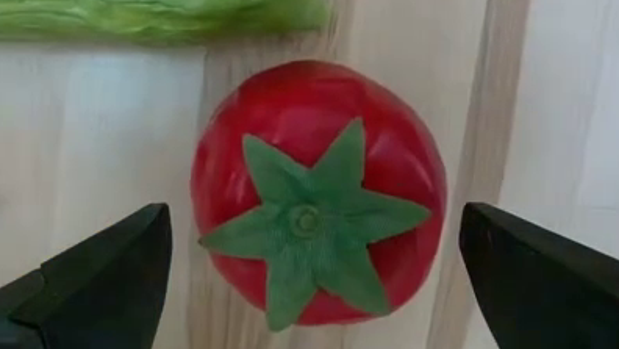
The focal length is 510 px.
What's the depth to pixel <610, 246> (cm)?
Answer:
19.3 centimetres.
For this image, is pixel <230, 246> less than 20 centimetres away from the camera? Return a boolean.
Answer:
True
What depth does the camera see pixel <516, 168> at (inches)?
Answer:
7.2 inches.
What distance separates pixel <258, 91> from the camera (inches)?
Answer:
4.8 inches.
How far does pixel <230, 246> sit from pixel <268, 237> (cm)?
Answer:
0.9 centimetres.
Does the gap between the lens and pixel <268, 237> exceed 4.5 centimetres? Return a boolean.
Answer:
True
